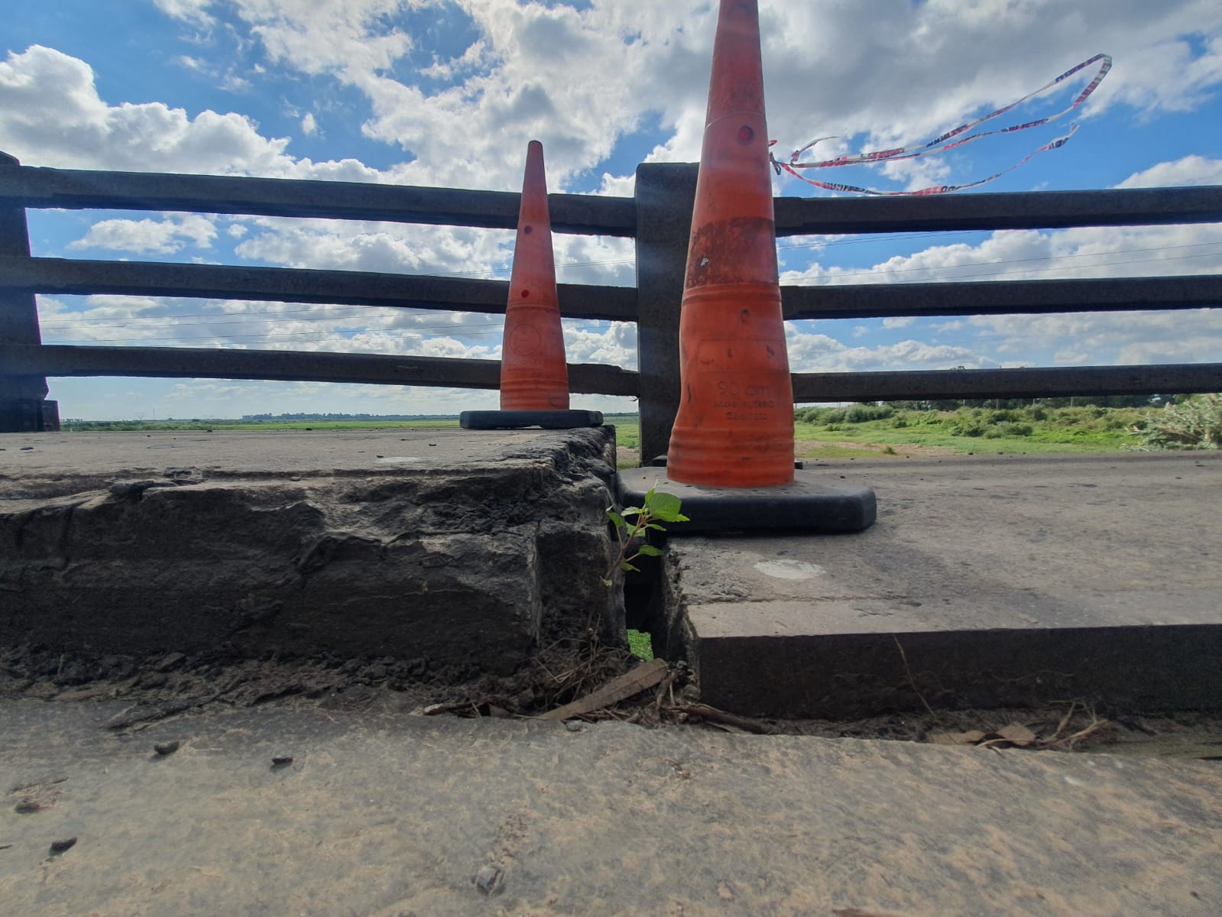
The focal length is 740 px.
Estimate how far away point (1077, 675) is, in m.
0.76
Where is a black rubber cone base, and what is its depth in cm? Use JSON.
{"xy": [755, 503], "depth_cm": 112.0}
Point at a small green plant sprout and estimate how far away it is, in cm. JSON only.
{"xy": [640, 529], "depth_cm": 100.1}
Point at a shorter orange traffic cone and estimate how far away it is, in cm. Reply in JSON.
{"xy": [533, 324], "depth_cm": 204.4}
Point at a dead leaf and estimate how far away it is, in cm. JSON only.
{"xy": [612, 691], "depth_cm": 77.7}
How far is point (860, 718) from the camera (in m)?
0.76
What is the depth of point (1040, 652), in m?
0.76
